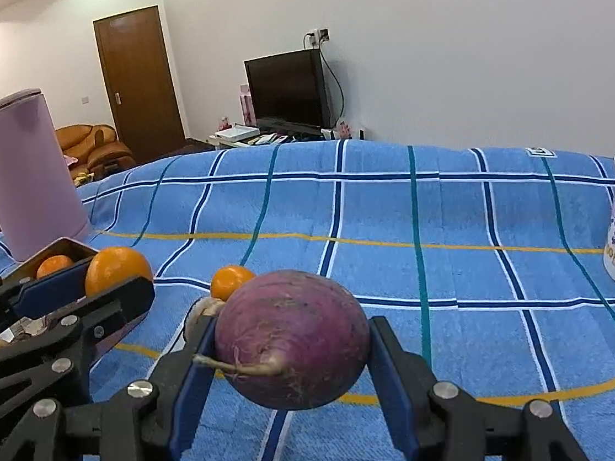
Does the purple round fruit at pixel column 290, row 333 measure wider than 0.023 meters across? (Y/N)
Y
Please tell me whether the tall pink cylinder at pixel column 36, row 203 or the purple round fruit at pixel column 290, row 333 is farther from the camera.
the tall pink cylinder
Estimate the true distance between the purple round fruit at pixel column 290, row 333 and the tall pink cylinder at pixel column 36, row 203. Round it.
about 0.42 meters
